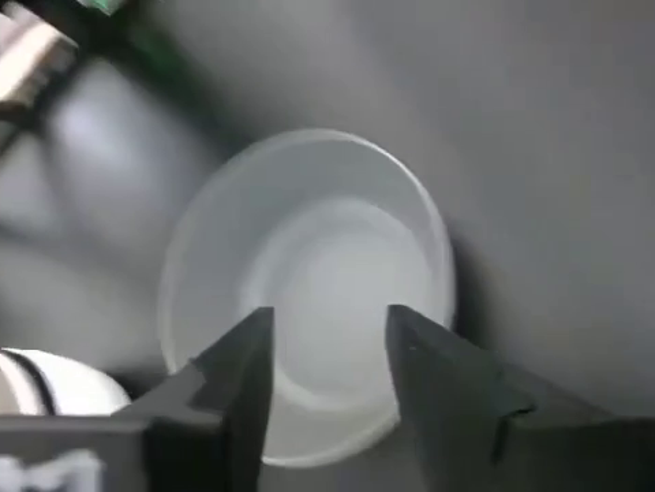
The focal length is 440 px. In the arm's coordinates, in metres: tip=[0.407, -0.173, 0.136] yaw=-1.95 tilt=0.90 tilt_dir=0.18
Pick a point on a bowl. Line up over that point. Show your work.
Bowl: pixel (306, 280)
Going straight down, the gripper lands at: (467, 370)
Offset right in the image ~ -0.087 m
Offset up in the image ~ 0.060 m
Image right, in the arm's axes = (cos(yaw), sin(yaw)) = (cos(-1.95), sin(-1.95)) = (-0.370, -0.929)
Image up, in the arm's axes = (-sin(yaw), cos(yaw)) = (0.929, -0.370)
Move = offset right * image right + offset up * image up = -0.087 * (-0.370, -0.929) + 0.060 * (0.929, -0.370) = (0.088, 0.059) m
Target = tip + move = (0.407, -0.173) + (0.088, 0.059) = (0.495, -0.114) m
Length of the move = sqrt(0.088**2 + 0.059**2) = 0.106 m
Already lined up (within 0.02 m)? 0.106 >= 0.02, so no
